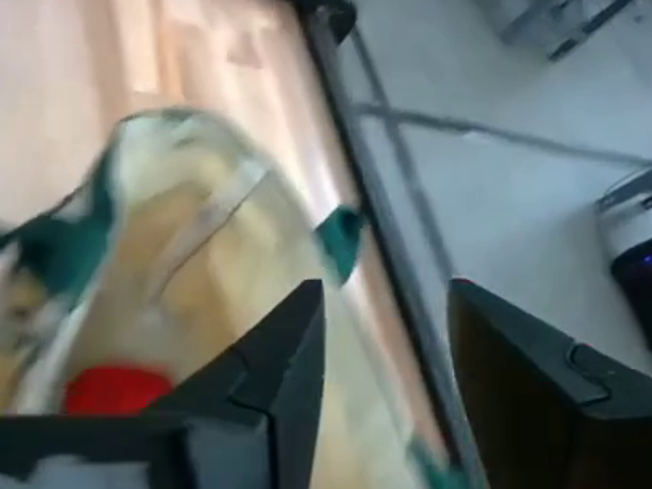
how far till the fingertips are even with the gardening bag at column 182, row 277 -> Looks like 14.7 centimeters.
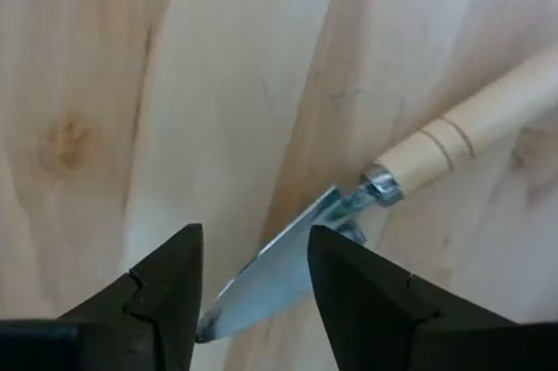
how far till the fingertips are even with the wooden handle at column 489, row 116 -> Looks like 4.4 centimeters.
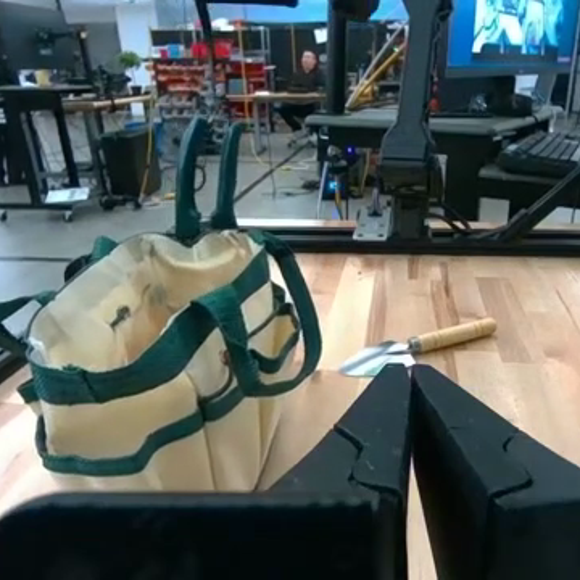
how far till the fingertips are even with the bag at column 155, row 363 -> Looks like 11.0 centimeters.
